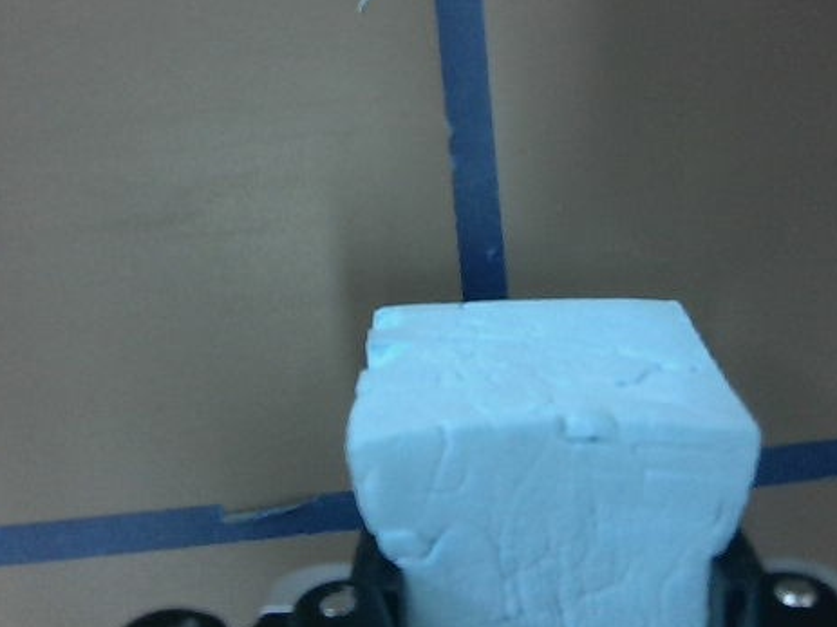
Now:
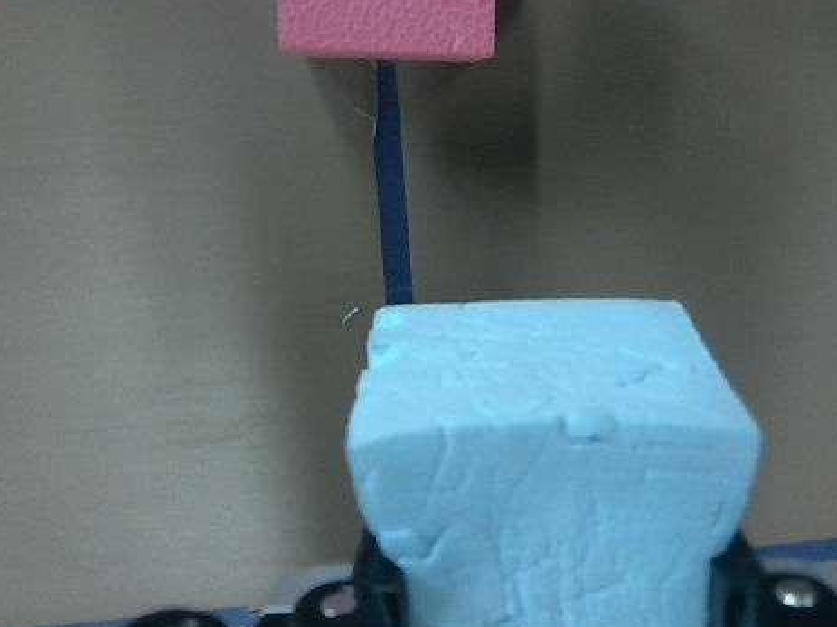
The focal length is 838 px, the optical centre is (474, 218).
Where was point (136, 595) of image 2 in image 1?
[45, 487]
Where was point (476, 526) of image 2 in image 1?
moved
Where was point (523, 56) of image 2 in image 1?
out of view
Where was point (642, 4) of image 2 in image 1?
out of view
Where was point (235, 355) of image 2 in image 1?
[181, 78]
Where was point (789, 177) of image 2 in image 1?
out of view
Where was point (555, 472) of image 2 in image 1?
moved
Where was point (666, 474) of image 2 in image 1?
moved
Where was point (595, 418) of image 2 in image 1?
moved
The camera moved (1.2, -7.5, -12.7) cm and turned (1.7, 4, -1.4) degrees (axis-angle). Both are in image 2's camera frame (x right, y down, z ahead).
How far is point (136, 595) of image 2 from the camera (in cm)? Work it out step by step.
Match in image 1: (45, 487)
Lens distortion: small
Without the rotation = (45, 487) rotated by (-1.7, -4, 1.4) degrees = (-44, 514)
Shift in x = -44 - 136 = -180 px
Pixels from centre = -44 - 474 = -518 px
Depth = (focal length × move right - pixels from centre × move ahead) / shift = (838 × 1.2 - (-518) × (-12.7)) / (-180) = (1005.6 - 6578.6) / (-180) = -5573 / (-180) = 31.0 cm
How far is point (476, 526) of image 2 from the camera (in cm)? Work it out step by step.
Match in image 1: it moved, so can't triangulate
Estimated depth ≈ 12.2 cm
